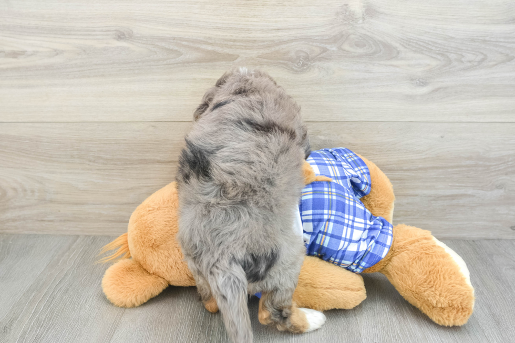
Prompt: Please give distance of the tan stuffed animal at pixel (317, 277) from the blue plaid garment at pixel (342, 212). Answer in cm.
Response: approx 7.9cm

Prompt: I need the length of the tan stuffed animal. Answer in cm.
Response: Looks like 42.3cm.

